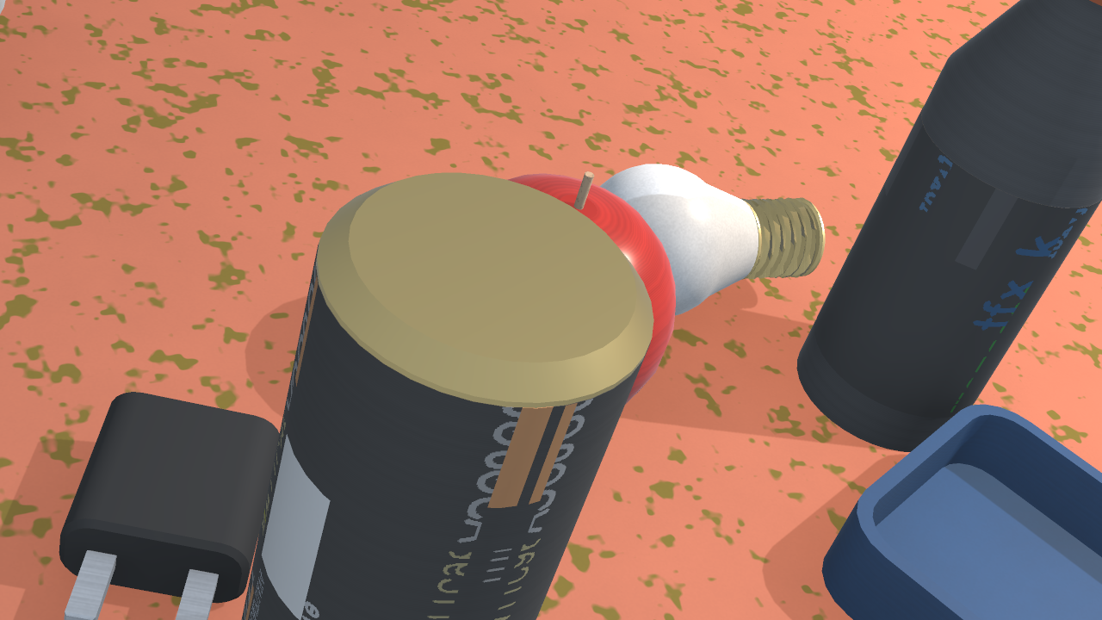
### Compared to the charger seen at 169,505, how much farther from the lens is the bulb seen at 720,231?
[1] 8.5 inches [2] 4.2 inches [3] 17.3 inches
[2] 4.2 inches

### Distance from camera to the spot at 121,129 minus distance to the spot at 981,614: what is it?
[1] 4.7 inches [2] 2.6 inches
[2] 2.6 inches

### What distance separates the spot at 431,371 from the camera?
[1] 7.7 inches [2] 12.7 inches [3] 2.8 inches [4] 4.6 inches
[1] 7.7 inches

